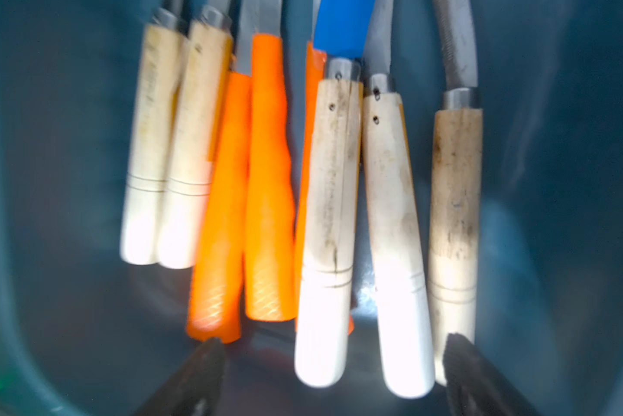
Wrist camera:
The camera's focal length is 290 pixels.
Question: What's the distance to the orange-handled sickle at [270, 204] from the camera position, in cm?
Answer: 16.0 centimeters or so.

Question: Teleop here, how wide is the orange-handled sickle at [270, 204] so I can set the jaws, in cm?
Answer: Maybe 2.3 centimeters.

